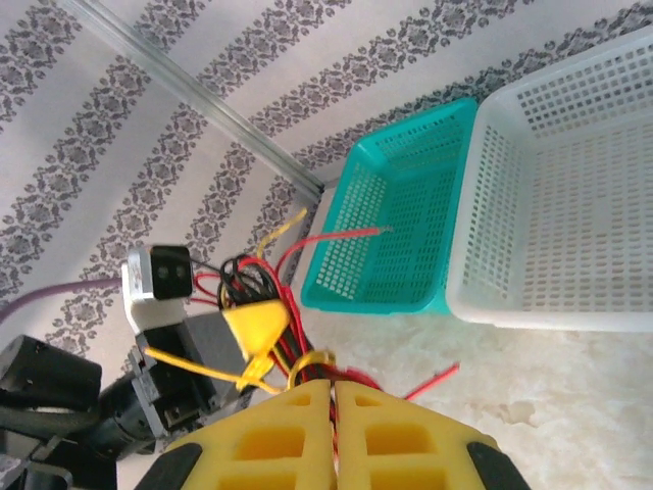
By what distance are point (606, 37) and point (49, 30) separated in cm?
86.0

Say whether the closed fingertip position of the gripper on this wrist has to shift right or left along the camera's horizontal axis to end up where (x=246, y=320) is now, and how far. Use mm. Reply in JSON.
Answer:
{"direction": "left", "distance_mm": 51}

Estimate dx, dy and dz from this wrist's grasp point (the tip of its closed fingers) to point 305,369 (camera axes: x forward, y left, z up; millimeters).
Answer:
(148, 13, -37)

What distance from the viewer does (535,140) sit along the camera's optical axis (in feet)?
1.922

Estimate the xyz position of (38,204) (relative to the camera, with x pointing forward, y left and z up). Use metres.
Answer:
(0.651, 0.473, 0.073)

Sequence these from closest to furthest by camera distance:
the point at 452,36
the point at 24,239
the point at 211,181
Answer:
the point at 452,36 < the point at 24,239 < the point at 211,181

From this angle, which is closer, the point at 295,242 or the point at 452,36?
the point at 452,36

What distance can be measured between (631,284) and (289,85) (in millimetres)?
631

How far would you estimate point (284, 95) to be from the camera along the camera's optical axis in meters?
0.796

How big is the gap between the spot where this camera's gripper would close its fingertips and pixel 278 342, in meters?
0.174

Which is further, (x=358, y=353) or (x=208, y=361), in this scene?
(x=358, y=353)

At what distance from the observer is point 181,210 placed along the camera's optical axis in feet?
2.677

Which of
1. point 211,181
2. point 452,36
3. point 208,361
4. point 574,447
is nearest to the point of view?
point 208,361

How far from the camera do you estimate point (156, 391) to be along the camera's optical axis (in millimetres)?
248

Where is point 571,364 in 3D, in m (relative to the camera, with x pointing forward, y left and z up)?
(0.435, -0.268, -0.126)

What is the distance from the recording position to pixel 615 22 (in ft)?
1.636

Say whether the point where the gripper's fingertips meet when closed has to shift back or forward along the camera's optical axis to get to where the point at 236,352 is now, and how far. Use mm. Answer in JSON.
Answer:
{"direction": "forward", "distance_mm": 159}

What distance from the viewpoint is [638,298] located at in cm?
41.5

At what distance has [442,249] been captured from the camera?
500 millimetres

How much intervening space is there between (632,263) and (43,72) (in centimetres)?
90.0

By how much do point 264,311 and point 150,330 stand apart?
0.079 meters

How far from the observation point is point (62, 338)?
26.00 inches

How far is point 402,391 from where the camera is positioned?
56.9cm

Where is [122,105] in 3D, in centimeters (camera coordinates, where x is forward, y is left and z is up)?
(75.2, 38.5, 27.1)

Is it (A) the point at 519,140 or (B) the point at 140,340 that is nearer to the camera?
(B) the point at 140,340

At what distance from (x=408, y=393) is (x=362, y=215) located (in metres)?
0.330

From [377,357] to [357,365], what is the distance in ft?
0.130
